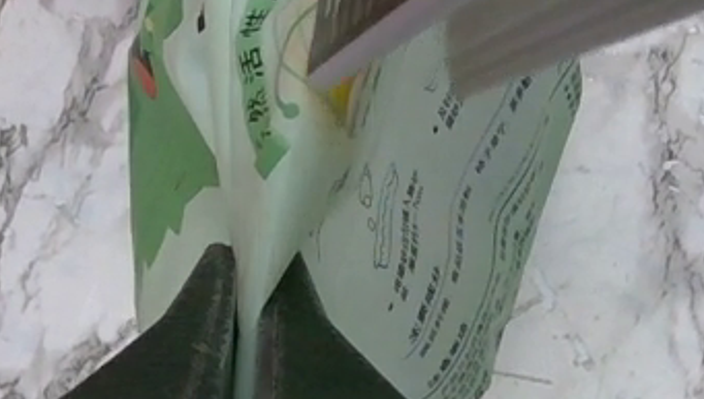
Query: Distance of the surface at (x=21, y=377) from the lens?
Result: Around 342 millimetres.
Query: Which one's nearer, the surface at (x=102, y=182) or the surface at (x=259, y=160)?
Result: The surface at (x=259, y=160).
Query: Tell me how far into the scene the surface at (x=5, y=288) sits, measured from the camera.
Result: Around 344 millimetres.
